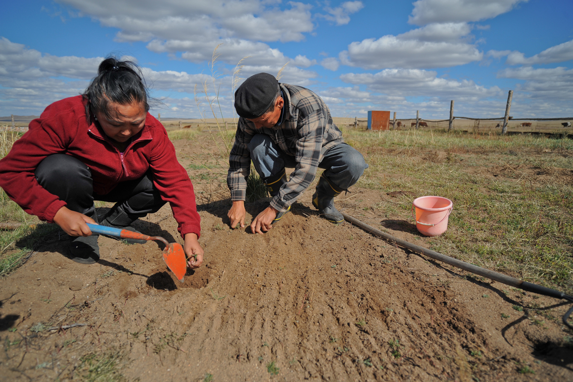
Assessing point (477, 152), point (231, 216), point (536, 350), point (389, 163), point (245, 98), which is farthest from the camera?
point (477, 152)

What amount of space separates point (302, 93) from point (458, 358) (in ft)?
5.59

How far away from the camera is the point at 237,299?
1.57 meters

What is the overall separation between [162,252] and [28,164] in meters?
0.89

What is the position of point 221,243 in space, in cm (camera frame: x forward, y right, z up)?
(209, -46, -37)

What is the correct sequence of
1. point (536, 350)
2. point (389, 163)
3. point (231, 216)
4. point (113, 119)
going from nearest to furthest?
point (536, 350) < point (113, 119) < point (231, 216) < point (389, 163)

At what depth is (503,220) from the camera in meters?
2.34

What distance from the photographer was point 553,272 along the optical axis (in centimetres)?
159

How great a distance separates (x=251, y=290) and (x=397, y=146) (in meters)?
6.32

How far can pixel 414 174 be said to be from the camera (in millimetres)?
4133

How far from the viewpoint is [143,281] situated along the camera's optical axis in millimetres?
1705

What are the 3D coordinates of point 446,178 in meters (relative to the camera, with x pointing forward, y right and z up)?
(3.79, 2.04, 0.16)

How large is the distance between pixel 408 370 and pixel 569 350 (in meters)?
0.58

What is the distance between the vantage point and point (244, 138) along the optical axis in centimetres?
235

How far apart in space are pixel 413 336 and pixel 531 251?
1.15 metres

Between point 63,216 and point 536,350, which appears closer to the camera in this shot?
point 536,350

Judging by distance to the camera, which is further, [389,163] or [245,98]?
[389,163]

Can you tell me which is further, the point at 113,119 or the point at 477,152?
the point at 477,152

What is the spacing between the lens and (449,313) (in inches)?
53.6

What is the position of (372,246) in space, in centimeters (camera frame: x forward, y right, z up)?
(201, 58, -37)

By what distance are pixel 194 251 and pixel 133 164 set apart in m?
0.62

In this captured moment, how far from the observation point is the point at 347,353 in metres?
1.22

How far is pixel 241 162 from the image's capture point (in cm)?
240
